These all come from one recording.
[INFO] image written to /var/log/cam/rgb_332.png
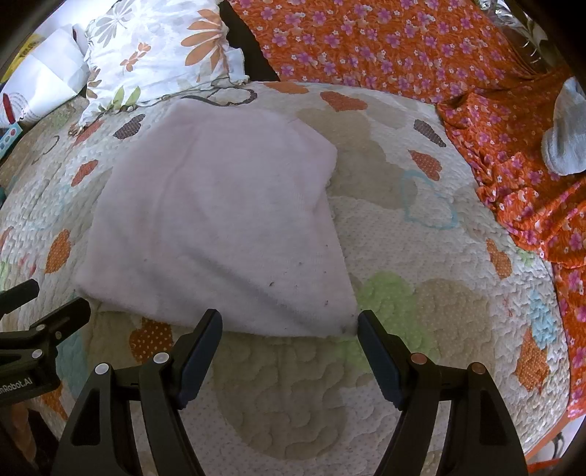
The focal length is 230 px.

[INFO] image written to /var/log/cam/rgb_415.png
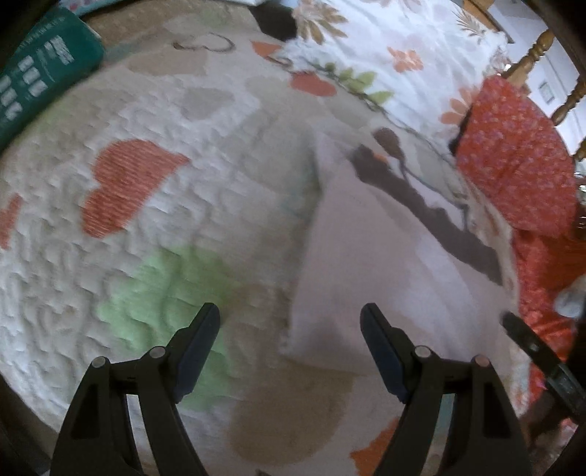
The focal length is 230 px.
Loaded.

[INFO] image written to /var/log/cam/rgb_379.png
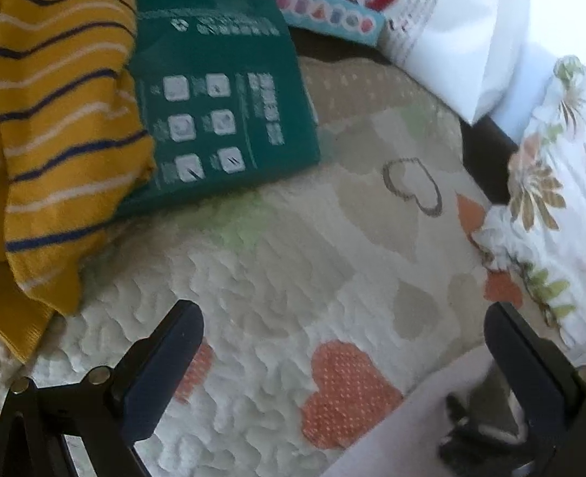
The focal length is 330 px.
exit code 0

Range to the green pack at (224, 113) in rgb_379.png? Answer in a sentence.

It's 27.2 centimetres away.

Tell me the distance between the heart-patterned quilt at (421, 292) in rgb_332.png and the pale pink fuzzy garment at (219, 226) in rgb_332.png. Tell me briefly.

approx 17.3 centimetres

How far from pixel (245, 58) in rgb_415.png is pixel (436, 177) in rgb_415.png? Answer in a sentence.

It comes to 38.8 centimetres.

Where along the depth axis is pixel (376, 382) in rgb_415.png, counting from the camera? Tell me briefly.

Somewhere near 14.4 centimetres.

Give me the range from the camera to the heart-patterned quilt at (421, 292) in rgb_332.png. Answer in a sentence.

I'd say 17.3 centimetres.

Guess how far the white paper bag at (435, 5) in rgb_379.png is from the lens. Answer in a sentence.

It's 38.7 centimetres away.

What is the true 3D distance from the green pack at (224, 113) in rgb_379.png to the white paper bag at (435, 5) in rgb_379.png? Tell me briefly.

Roughly 39.1 centimetres in a straight line.

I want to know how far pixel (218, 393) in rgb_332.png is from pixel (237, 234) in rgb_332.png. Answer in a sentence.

The distance is about 10.6 centimetres.

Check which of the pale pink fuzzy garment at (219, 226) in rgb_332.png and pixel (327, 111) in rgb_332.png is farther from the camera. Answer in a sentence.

My answer is pixel (327, 111) in rgb_332.png.

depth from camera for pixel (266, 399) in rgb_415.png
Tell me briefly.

Maybe 11.3 centimetres.

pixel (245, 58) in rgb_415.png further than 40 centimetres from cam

Nope

